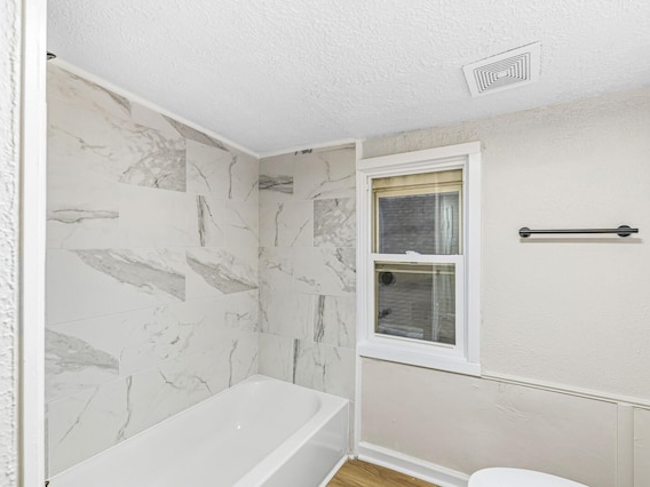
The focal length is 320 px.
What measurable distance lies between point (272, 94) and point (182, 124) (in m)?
0.69

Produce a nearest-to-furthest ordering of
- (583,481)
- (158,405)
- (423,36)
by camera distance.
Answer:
(423,36)
(583,481)
(158,405)

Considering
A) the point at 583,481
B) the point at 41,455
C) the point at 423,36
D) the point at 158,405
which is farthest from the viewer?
the point at 158,405

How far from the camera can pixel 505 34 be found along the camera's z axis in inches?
43.5

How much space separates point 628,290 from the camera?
1415 millimetres

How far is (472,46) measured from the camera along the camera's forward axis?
1.18m

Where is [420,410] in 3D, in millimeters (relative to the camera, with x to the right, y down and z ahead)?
(571, 999, 1893)

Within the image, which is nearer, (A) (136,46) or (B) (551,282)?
(A) (136,46)

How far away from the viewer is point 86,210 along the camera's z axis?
1.51 meters

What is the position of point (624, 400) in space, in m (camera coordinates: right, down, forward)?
(1.35, 0.71, 1.42)

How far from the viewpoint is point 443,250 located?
1.93 meters

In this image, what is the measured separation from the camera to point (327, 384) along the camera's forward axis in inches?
87.0

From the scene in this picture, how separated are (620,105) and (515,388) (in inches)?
57.1

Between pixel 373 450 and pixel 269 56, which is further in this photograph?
pixel 373 450

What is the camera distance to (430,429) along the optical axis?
6.10ft

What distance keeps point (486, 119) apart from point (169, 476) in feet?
8.60

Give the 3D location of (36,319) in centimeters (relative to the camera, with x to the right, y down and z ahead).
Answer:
(-49, 13, 55)

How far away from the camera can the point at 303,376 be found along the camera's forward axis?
231 cm

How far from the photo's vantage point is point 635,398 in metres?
1.40

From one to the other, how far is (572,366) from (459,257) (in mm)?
735

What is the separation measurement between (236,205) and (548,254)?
1.94 meters

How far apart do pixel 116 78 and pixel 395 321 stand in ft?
6.59

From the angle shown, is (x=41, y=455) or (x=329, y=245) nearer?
(x=41, y=455)
